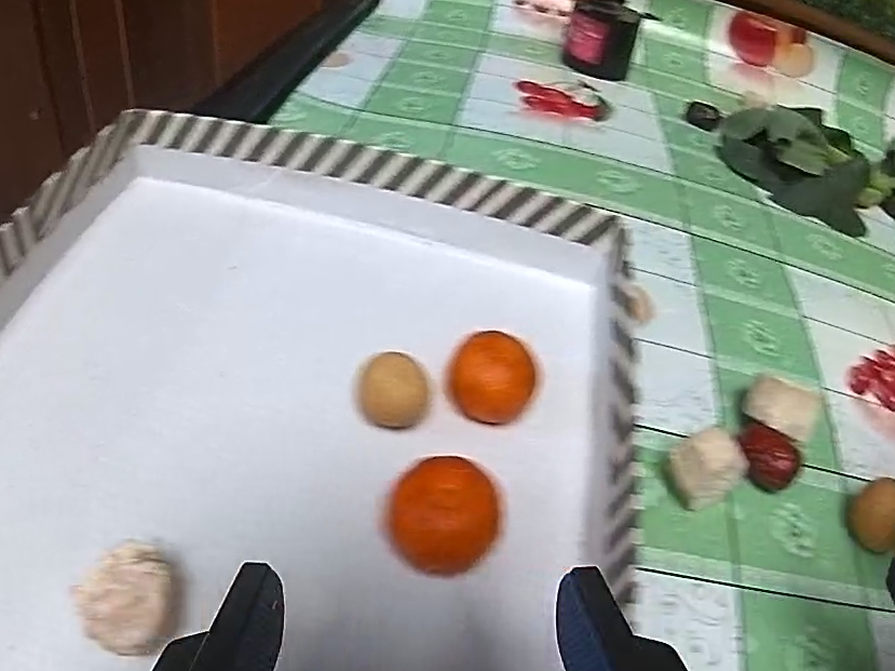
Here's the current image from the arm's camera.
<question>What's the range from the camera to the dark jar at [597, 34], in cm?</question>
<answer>43 cm</answer>
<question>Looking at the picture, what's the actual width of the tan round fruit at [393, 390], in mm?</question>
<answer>24 mm</answer>
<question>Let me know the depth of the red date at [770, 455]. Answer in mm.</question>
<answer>220 mm</answer>
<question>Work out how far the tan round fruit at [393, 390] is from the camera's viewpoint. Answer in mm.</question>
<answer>208 mm</answer>
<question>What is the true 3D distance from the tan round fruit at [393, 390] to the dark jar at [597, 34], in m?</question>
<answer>0.39 m</answer>
